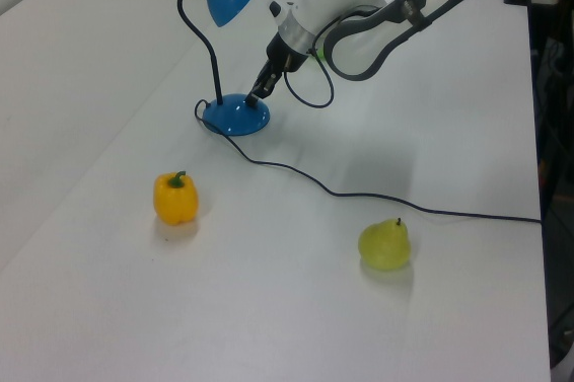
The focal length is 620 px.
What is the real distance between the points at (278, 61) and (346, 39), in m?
0.19
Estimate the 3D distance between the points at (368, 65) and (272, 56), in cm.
22.1
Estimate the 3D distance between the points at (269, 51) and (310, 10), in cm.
12.5
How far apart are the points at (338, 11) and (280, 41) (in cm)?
12.9
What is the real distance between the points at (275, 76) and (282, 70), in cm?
2.0
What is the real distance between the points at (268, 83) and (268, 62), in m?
0.06
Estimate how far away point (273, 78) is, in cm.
116.1
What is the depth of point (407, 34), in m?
0.95
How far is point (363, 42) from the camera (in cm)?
96.5
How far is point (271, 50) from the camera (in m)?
1.14
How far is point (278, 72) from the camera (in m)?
1.15
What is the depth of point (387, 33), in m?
0.95
